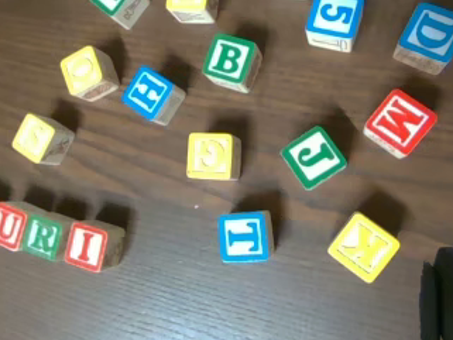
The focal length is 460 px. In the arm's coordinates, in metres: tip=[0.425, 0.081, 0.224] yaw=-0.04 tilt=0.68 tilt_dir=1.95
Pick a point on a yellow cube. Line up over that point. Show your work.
Yellow cube: pixel (363, 249)
Where the gripper would land: (288, 244)
Error right in the image ~ 0.046 m
Error up in the image ~ 0.000 m
Image right, in the arm's axes = (cos(yaw), sin(yaw)) = (cos(-0.04), sin(-0.04)) = (0.999, -0.040)
Image up, in the arm's axes = (-sin(yaw), cos(yaw)) = (0.040, 0.999)
Move = error right * image right + error up * image up = 0.046 * (0.999, -0.040) + 0.000 * (0.040, 0.999) = (0.046, -0.002) m
New position = tip + move = (0.425, 0.081) + (0.046, -0.002) = (0.471, 0.079) m
Length of the move = sqrt(0.046**2 + (-0.002)**2) = 0.046 m
Lined up before moving (within 0.02 m)? 0.046 >= 0.02, so no
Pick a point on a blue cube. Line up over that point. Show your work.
Blue cube: pixel (335, 16)
Where the gripper would land: (288, 244)
Error right in the image ~ 0.037 m
Error up in the image ~ 0.144 m
Image right, in the arm's axes = (cos(yaw), sin(yaw)) = (cos(-0.04), sin(-0.04)) = (0.999, -0.040)
Image up, in the arm's axes = (-sin(yaw), cos(yaw)) = (0.040, 0.999)
Move = error right * image right + error up * image up = 0.037 * (0.999, -0.040) + 0.144 * (0.040, 0.999) = (0.043, 0.142) m
New position = tip + move = (0.425, 0.081) + (0.043, 0.142) = (0.468, 0.223) m
Length of the move = sqrt(0.043**2 + 0.142**2) = 0.148 m
Lined up before moving (within 0.02 m)? 0.148 >= 0.02, so no
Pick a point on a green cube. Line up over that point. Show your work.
Green cube: pixel (232, 67)
Where the gripper would land: (288, 244)
Error right in the image ~ -0.030 m
Error up in the image ~ 0.117 m
Image right, in the arm's axes = (cos(yaw), sin(yaw)) = (cos(-0.04), sin(-0.04)) = (0.999, -0.040)
Image up, in the arm's axes = (-sin(yaw), cos(yaw)) = (0.040, 0.999)
Move = error right * image right + error up * image up = -0.030 * (0.999, -0.040) + 0.117 * (0.040, 0.999) = (-0.025, 0.118) m
New position = tip + move = (0.425, 0.081) + (-0.025, 0.118) = (0.400, 0.199) m
Length of the move = sqrt((-0.025)**2 + 0.118**2) = 0.121 m
Lined up before moving (within 0.02 m)? 0.121 >= 0.02, so no
